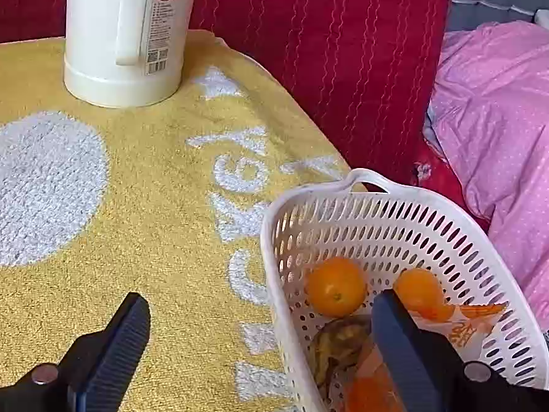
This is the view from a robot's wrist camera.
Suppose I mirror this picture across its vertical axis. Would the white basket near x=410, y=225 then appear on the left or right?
left
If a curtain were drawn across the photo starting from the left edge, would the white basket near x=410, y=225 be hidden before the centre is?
no
